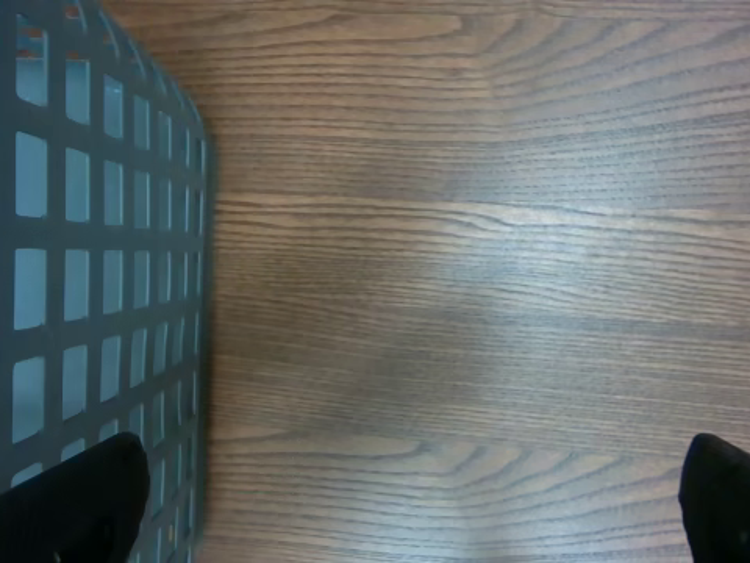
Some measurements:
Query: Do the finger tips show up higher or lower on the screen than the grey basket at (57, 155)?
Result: The finger tips are lower in the picture.
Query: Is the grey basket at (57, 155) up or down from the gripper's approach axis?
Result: Shift up.
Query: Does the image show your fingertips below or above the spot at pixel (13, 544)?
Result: In the image, the fingertips are above the spot at pixel (13, 544).
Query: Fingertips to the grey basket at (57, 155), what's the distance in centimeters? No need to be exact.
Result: The grey basket is 18 centimeters away.
